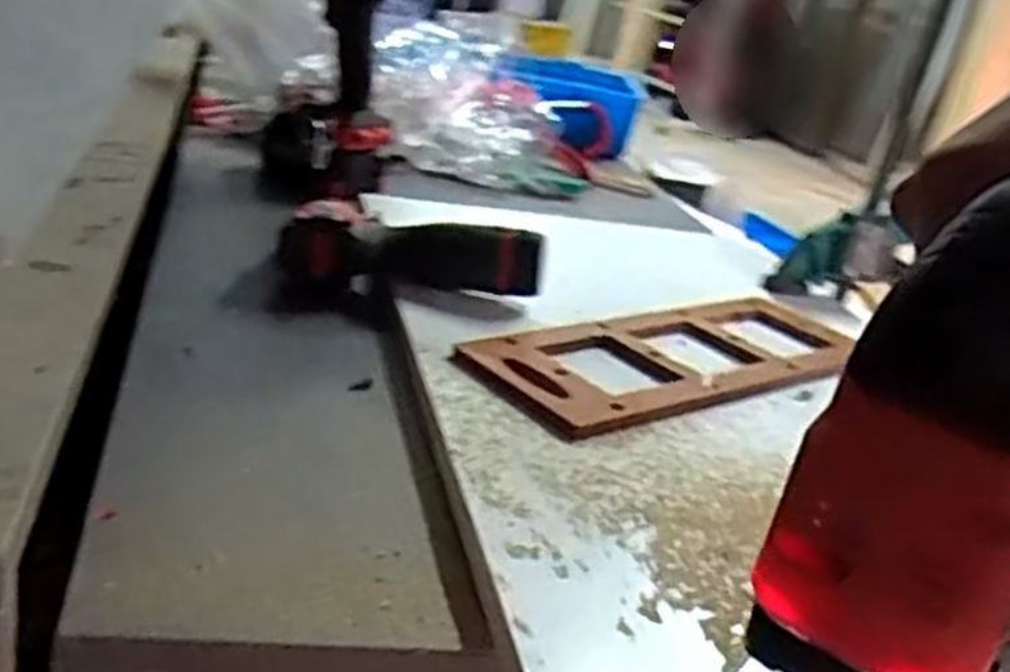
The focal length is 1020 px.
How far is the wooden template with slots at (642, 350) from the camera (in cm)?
68.0
